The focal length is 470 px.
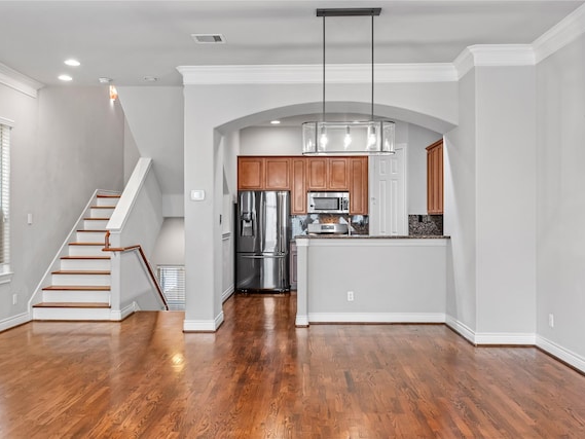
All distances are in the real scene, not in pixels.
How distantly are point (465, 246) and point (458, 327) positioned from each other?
0.88 m

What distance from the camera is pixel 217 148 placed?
5370mm

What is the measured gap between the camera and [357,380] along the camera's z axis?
11.5 feet

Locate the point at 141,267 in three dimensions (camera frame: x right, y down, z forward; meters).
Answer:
(-2.10, 0.67, 6.60)

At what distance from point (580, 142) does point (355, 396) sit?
2622 mm

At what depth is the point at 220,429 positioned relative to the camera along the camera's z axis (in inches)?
106

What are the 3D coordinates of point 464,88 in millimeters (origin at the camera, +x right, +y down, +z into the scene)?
(1751, -1331, 4834)

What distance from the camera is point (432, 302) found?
547 centimetres

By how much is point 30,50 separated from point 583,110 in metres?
4.86

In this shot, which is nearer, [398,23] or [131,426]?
[131,426]

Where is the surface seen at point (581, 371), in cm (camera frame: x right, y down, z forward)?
(224, 118, 366)

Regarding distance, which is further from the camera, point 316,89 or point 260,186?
point 260,186

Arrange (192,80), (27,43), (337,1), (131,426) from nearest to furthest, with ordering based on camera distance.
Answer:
(131,426) → (337,1) → (27,43) → (192,80)

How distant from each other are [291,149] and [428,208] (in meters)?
2.89

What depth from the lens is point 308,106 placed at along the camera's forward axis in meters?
5.20

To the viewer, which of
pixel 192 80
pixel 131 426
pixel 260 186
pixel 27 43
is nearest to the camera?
pixel 131 426

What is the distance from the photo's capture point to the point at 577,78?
3.77 meters

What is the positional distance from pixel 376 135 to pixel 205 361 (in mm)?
2383

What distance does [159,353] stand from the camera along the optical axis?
14.1ft

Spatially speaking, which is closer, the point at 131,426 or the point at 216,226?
the point at 131,426

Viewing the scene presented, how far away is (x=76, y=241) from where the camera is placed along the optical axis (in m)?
6.81

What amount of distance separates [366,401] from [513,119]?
3011 millimetres

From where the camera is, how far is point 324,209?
8.27 metres
